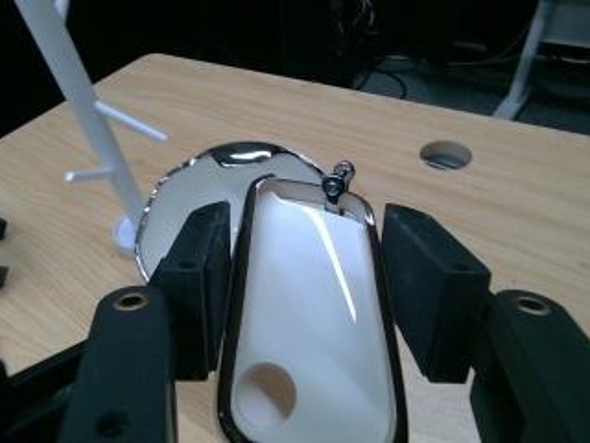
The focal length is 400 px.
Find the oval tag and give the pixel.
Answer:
[312, 305]

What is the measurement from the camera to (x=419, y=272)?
0.272 feet

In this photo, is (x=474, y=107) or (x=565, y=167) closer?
(x=565, y=167)

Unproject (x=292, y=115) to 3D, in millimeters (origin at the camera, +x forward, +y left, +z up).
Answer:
(493, 4, 130)

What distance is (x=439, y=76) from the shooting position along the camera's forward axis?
177.0 cm

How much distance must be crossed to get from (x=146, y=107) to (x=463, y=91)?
148.2 centimetres

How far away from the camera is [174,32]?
125.4 cm

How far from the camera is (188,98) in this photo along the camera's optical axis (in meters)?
0.551

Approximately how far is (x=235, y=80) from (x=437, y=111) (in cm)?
28.3

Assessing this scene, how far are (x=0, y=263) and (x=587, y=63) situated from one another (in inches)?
84.58

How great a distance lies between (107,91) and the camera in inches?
23.45

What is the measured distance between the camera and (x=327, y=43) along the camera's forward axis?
150.7 centimetres

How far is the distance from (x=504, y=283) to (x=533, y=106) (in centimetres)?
159.9

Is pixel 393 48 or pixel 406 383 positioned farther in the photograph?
pixel 393 48

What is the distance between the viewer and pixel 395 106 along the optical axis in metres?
0.484

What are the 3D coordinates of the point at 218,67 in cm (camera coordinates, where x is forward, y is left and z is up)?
(61.0, 11.8, 23.7)

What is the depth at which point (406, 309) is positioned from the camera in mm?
89

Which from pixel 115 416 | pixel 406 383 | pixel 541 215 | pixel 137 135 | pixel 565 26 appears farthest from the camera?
pixel 565 26
